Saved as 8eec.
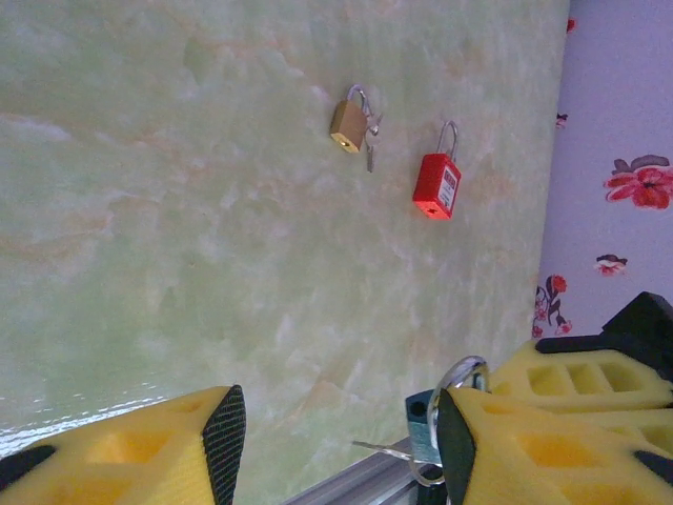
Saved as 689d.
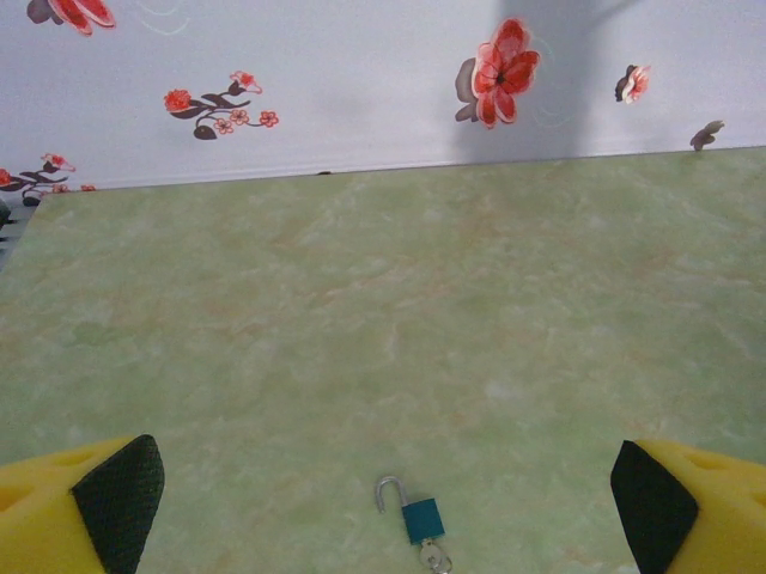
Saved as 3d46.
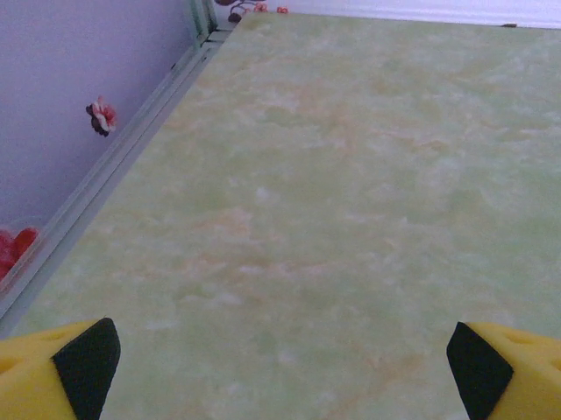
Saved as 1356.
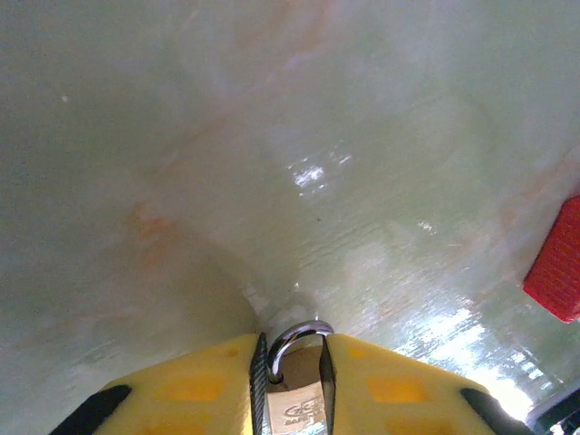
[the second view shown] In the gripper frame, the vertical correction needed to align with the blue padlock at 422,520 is 23 cm down.
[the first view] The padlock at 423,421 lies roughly 4 cm from the fingertips.
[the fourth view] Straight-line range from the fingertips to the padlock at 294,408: 3 cm.
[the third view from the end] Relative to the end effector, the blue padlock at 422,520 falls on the right.
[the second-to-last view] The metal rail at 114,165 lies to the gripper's left.
